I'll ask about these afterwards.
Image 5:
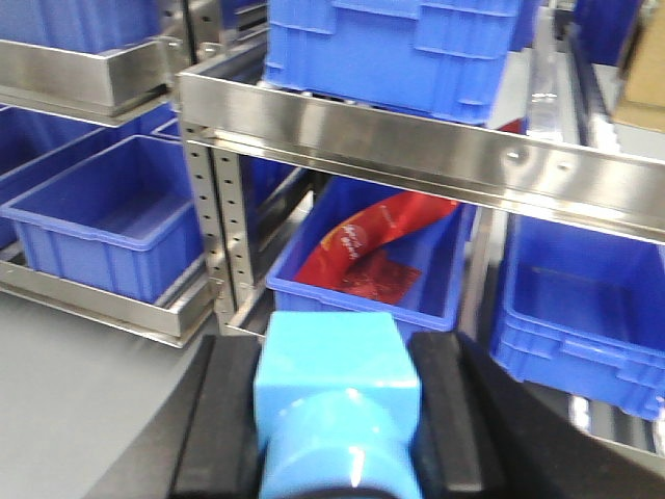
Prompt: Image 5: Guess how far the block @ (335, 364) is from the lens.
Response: 9.5 centimetres

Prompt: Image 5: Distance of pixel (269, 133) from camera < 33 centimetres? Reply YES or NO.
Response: NO

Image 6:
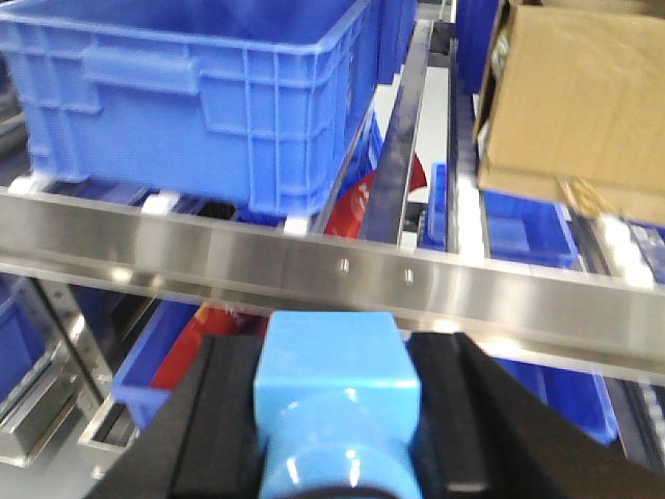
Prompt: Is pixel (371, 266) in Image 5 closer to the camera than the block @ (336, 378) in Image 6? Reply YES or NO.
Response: NO

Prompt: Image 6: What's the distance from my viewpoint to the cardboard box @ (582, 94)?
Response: 48.9 centimetres

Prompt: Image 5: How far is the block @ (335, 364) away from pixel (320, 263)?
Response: 100.0 centimetres

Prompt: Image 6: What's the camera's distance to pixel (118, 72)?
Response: 45.5 centimetres

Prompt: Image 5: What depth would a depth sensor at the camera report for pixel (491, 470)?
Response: 7.9 centimetres

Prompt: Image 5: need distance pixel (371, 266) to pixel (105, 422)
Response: 65.2 centimetres

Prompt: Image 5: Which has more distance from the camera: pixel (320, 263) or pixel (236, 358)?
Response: pixel (320, 263)

